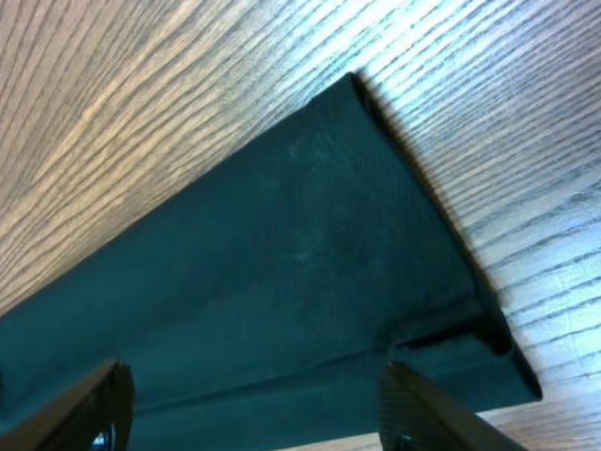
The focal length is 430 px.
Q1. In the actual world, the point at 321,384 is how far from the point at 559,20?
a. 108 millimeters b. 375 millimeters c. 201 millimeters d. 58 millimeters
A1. c. 201 millimeters

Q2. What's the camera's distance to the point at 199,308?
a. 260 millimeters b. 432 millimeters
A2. a. 260 millimeters

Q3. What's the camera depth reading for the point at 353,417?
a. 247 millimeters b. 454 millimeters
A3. a. 247 millimeters

